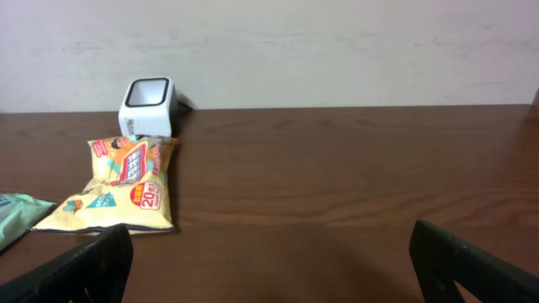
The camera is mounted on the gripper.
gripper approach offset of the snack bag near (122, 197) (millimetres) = 178
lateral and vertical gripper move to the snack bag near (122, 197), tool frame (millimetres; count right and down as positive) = [-160, 100]
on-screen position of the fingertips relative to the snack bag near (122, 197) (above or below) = below
